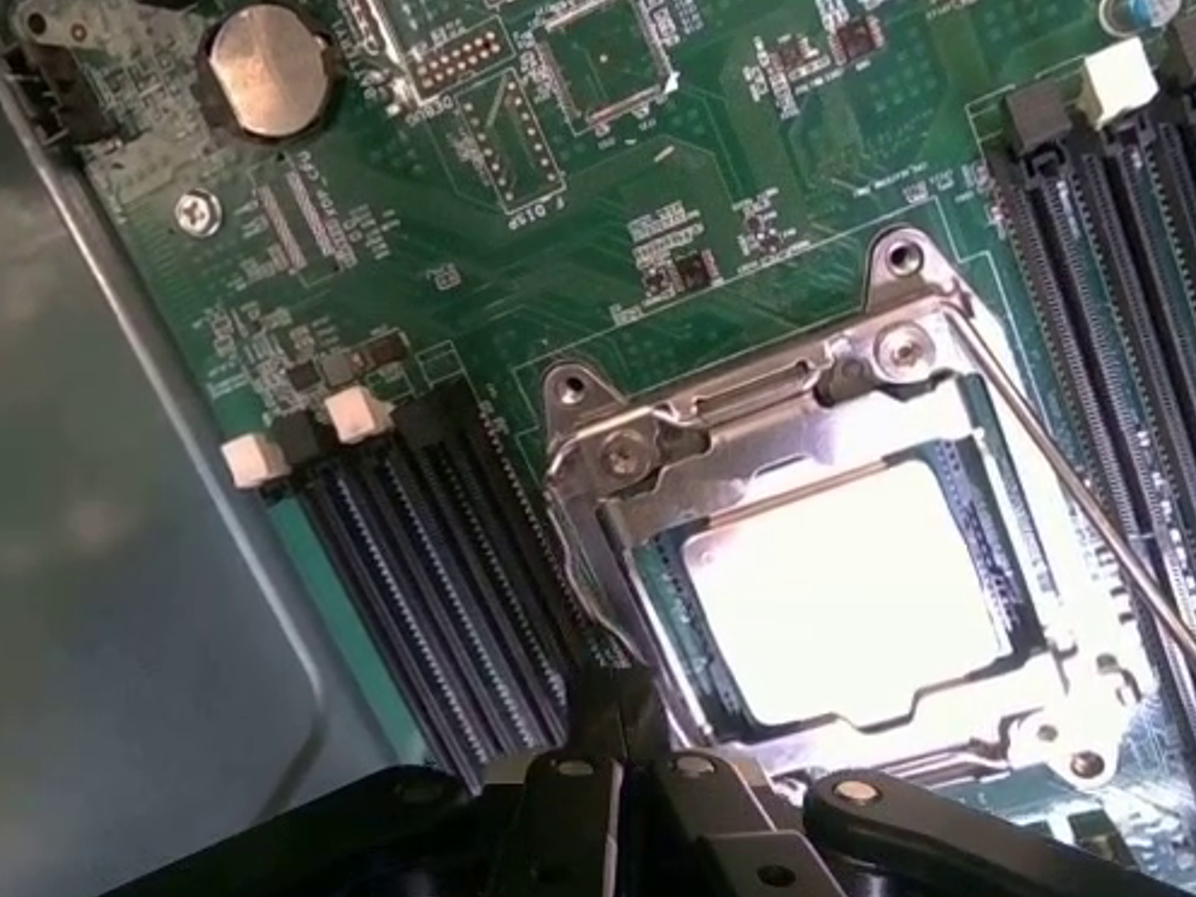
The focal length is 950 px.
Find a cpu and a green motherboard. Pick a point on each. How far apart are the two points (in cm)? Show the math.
Cpu: pixel (857, 594), depth ≈ 15.4 cm
Green motherboard: pixel (497, 174), depth ≈ 15.3 cm
Offset in the image plane ≈ 8.9 cm
Depth offset = 15.4 - 15.3 = 0.1 cm
Straight-line distance = √(offset in the image plane² + depth offset²) = √(8.9² + 0.1²) = 8.9 cm
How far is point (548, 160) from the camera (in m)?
0.151
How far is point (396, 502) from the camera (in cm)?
16.9
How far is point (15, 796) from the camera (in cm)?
11.3
